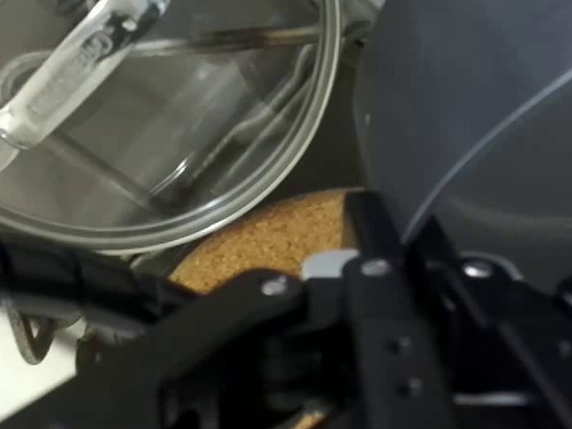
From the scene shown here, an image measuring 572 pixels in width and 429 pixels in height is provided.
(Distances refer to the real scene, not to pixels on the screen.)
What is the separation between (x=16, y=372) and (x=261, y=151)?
0.180 metres

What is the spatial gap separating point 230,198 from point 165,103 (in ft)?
0.171

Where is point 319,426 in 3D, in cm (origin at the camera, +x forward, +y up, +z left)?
(9.4, -2.8, -0.4)

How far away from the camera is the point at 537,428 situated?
9.3cm

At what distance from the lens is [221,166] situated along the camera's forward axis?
303 mm

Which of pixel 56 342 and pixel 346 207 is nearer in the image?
pixel 346 207

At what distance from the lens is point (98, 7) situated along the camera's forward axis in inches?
8.11

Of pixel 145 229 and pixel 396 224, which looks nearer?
pixel 396 224

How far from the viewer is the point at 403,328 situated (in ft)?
0.343

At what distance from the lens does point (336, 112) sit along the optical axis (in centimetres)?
29.6

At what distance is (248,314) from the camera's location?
0.113 meters

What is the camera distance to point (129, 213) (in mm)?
282

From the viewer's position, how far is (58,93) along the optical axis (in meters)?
0.212

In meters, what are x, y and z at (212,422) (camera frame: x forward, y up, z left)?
(0.107, -0.031, 0.011)

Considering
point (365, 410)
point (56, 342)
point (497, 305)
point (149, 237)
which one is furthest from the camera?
point (56, 342)

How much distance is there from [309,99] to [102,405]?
0.189 metres

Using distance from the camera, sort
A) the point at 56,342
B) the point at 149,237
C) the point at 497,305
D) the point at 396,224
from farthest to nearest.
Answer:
the point at 56,342 > the point at 149,237 > the point at 396,224 > the point at 497,305

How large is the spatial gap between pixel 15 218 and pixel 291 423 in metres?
0.184

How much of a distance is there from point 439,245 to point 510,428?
5.6 cm

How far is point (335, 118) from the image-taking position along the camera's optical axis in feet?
0.975

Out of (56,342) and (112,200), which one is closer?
(112,200)

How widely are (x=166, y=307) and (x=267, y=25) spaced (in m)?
0.164

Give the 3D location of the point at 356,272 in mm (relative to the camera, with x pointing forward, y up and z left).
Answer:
(131, -11, -13)
